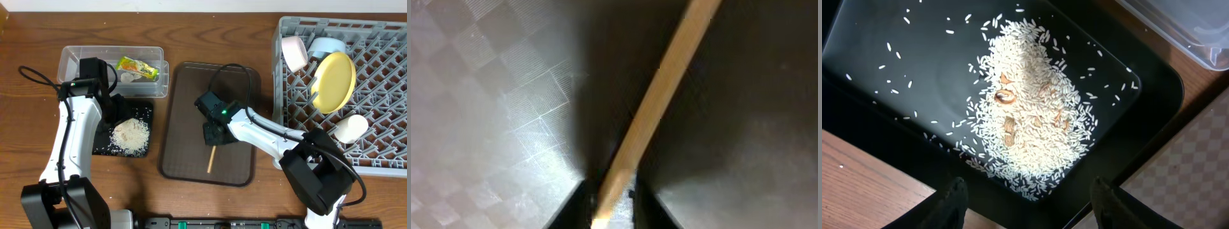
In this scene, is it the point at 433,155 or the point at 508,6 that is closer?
the point at 508,6

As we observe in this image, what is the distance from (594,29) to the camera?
8.0 centimetres

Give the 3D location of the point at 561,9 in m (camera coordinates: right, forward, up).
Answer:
(-0.017, 0.079, 0.033)

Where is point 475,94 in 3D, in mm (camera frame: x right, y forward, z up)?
(-52, 92, 7)

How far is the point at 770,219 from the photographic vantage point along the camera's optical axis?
10.0 cm

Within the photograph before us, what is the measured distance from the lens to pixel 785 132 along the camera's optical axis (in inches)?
3.42

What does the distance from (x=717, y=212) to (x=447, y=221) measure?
122mm

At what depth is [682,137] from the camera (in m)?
0.09

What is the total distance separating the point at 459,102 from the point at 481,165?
0.03 m

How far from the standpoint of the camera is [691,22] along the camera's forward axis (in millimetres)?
74

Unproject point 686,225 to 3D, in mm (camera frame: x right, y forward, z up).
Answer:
(29, 105, -45)

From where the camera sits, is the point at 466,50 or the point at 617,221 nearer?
the point at 466,50

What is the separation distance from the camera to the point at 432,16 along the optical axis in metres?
0.08

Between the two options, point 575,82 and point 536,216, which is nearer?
point 575,82

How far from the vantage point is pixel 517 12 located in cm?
8.0

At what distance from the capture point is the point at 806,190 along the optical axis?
0.09 metres

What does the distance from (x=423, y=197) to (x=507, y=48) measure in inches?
3.34

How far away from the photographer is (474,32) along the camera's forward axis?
0.08 metres

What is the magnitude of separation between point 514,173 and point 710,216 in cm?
8.1

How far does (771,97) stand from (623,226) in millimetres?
75
